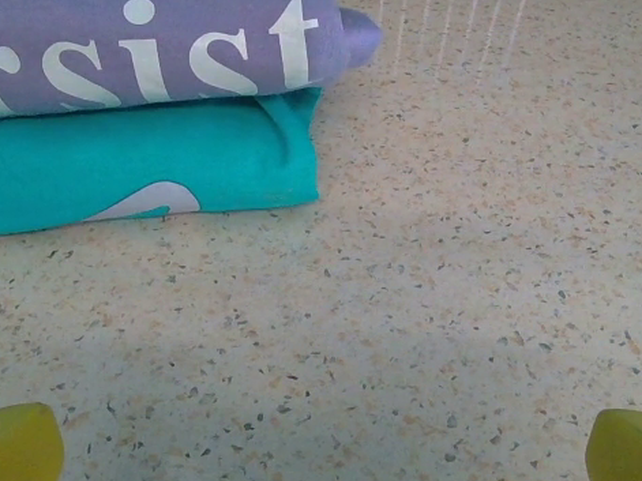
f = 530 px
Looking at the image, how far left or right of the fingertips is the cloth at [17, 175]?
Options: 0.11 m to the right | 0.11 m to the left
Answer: 0.11 m to the left
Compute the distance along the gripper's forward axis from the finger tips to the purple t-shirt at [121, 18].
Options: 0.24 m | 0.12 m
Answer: 0.12 m
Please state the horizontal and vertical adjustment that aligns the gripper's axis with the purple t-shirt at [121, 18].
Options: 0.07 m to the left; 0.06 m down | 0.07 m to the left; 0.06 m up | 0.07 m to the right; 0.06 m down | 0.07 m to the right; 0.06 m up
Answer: 0.07 m to the left; 0.06 m up
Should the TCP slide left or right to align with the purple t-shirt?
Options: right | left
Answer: left
